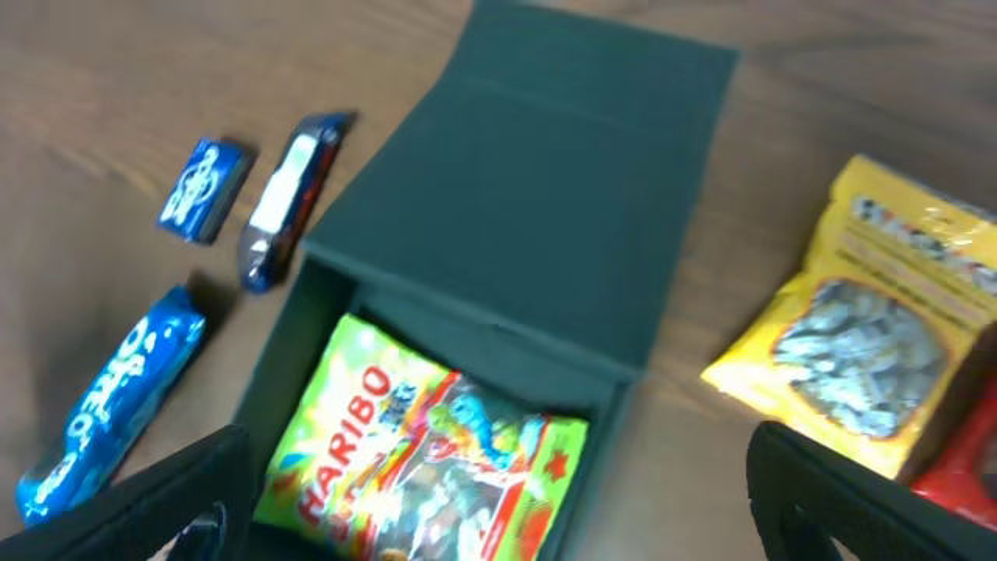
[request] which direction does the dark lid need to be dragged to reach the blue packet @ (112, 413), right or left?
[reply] left
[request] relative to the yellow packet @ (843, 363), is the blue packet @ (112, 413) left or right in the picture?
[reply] left
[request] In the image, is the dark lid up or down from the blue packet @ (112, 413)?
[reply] up
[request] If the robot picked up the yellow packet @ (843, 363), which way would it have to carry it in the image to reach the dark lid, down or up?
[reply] up
